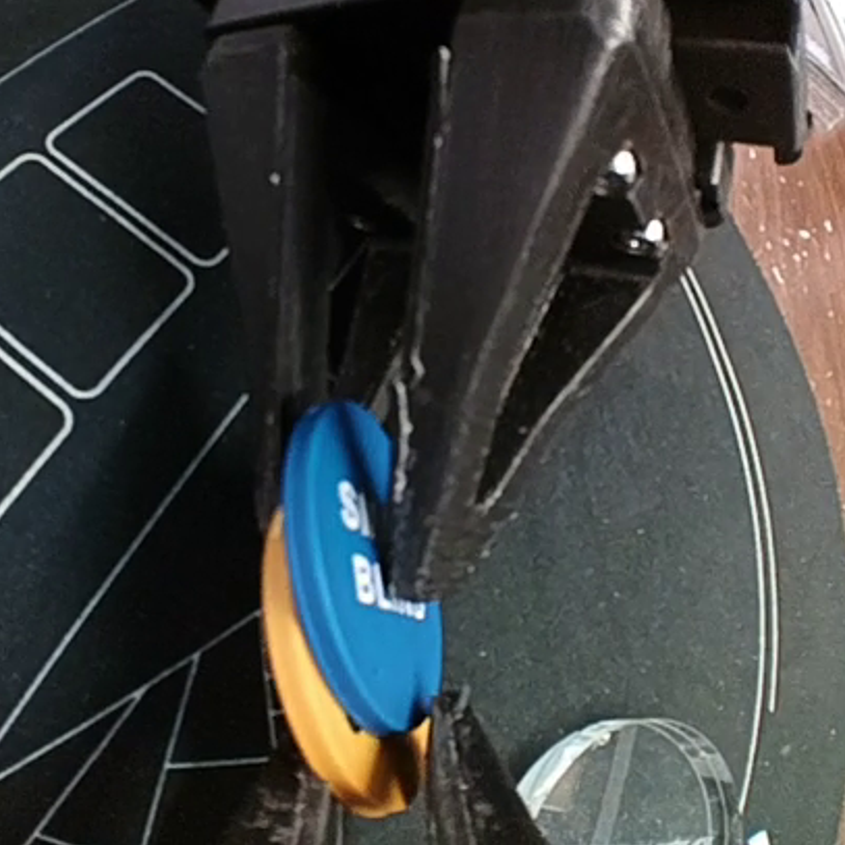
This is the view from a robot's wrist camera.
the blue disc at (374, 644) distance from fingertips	2.3 centimetres.
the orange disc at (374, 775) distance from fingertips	2.2 centimetres.
